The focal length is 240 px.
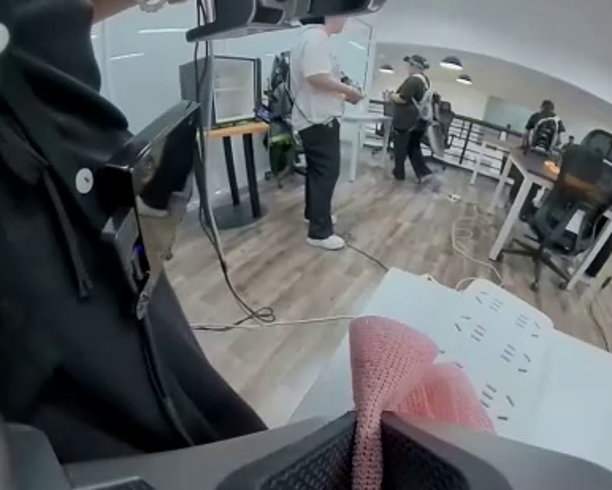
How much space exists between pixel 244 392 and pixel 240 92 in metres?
1.94

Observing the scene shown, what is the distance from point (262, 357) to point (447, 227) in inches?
74.92

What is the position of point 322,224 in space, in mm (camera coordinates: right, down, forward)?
(111, -143, 1690)

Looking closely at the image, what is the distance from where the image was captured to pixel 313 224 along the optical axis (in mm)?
1714

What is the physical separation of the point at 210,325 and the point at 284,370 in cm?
47.5

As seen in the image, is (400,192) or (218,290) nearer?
(218,290)

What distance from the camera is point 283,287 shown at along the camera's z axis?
1.39 metres

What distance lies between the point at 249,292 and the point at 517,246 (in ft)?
7.26

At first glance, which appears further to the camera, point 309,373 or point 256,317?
point 256,317

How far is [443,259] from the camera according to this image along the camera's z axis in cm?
155.2

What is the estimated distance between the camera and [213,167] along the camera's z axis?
8.298 feet

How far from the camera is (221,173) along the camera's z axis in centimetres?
263.0

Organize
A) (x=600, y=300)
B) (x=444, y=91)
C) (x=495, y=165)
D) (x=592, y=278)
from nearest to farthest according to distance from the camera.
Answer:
1. (x=600, y=300)
2. (x=592, y=278)
3. (x=495, y=165)
4. (x=444, y=91)

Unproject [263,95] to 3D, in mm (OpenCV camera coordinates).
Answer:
(-374, -1172, 1874)

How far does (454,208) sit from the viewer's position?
2.36 m

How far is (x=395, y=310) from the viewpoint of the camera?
0.20 metres

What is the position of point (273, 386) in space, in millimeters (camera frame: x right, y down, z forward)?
(-156, 552, 882)

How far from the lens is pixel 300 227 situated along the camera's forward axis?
1.99m

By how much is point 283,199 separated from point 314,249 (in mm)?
991

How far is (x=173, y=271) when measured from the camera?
1.60 meters

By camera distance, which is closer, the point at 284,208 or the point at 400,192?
the point at 284,208

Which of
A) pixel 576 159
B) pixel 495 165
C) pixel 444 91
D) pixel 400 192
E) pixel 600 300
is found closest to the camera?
pixel 576 159

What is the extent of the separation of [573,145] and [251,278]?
2076 mm
